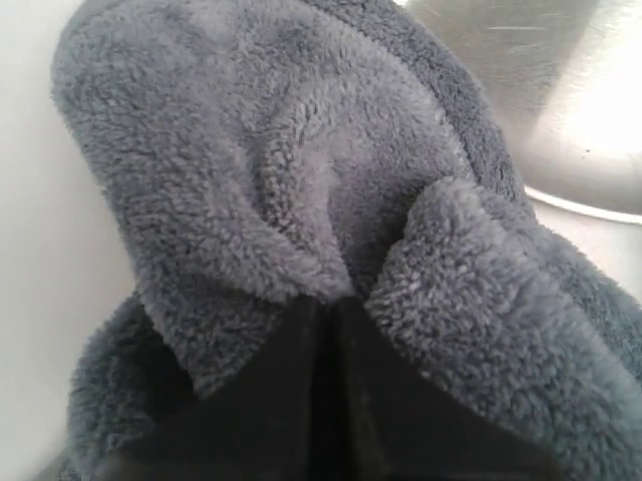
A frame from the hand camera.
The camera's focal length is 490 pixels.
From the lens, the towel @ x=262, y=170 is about twelve centimetres away.
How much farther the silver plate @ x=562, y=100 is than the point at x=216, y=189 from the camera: six centimetres.
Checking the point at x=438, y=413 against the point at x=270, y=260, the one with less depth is the point at x=438, y=413.
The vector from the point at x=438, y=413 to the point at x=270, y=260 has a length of five centimetres.
